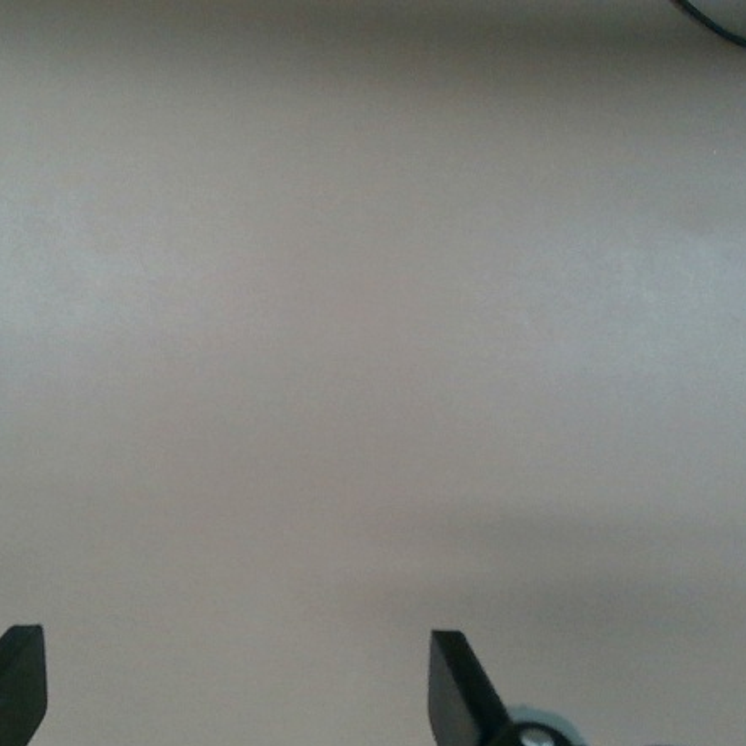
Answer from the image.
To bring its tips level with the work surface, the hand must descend 41.7cm.
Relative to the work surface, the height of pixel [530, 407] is 0.0cm.
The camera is 57.7cm above the work surface.
